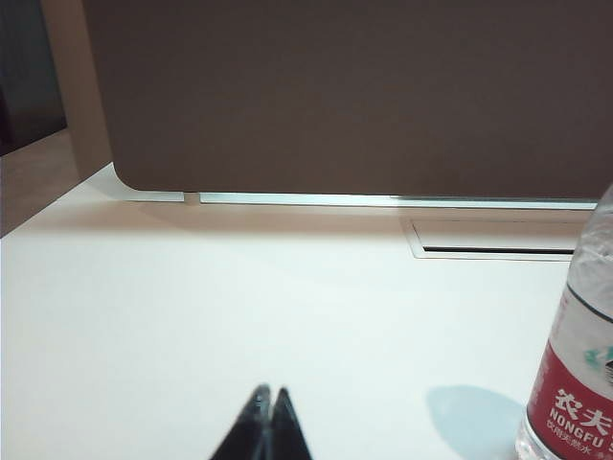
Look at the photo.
**Question:** Let me know the depth of the surface at (503, 106). In millimetres, please. Answer in a sentence.
**Answer:** The surface at (503, 106) sits 556 mm from the camera.

**Question:** What's the distance from my viewpoint to the surface at (113, 390)? In millimetres, please. Answer in a sentence.
**Answer:** In this image, the depth of the surface at (113, 390) is roughly 321 mm.

**Question:** Compute the depth of the surface at (278, 107) in camera coordinates. In millimetres, please. Answer in a sentence.
**Answer:** From the look of it, the surface at (278, 107) is 562 mm from the camera.

**Question:** Range to the surface at (367, 206)? In millimetres, please. Answer in a sentence.
**Answer:** The surface at (367, 206) sits 649 mm from the camera.

**Question:** hey which is further back, the surface at (403, 259) or the surface at (307, 157)
Answer in a sentence.
**Answer:** In this photo, of the surface at (403, 259) and the surface at (307, 157), the more distant one is the surface at (307, 157).

